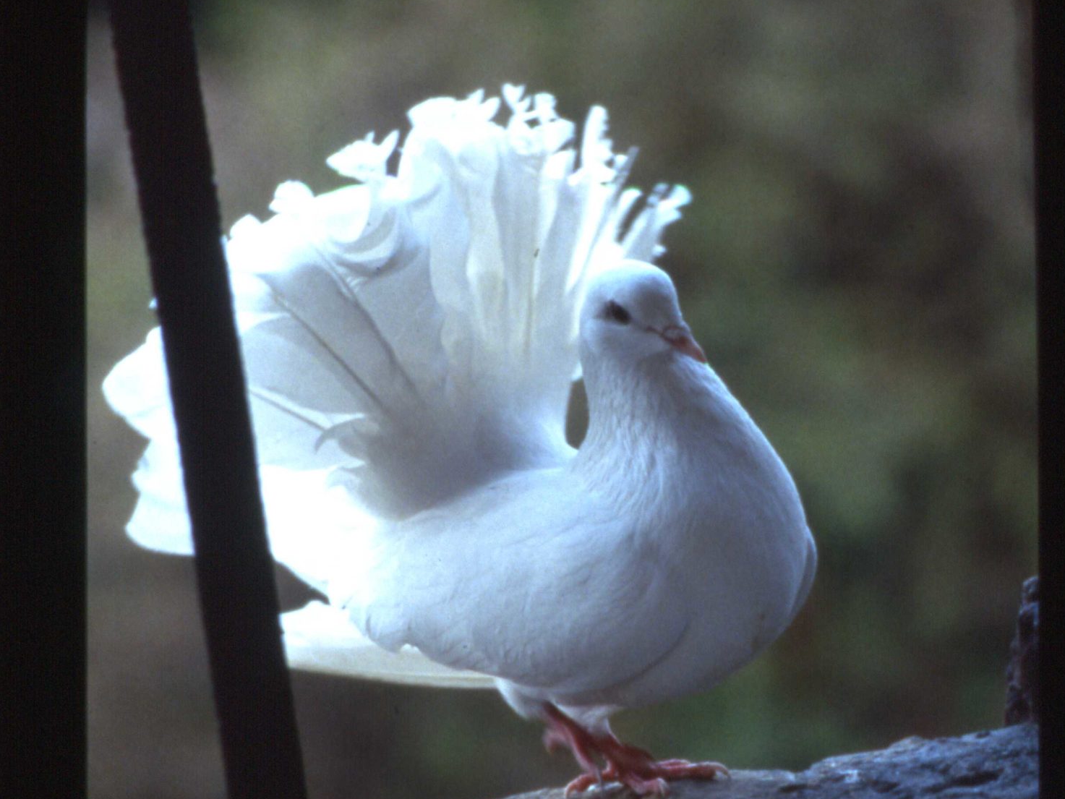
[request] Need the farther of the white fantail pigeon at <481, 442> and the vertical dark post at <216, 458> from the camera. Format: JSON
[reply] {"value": "white fantail pigeon"}
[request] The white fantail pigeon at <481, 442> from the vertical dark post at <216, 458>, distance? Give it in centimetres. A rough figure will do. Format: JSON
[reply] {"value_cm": 19}
